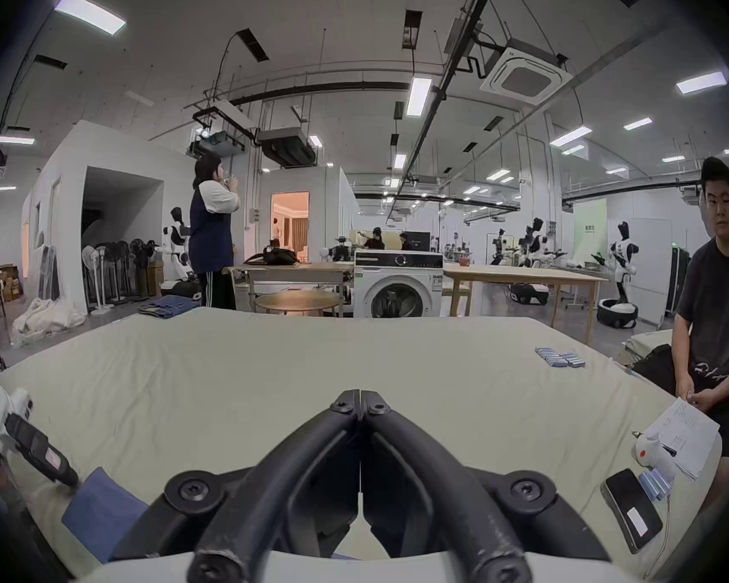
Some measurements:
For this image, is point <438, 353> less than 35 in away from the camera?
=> Yes.
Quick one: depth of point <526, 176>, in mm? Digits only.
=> 5220
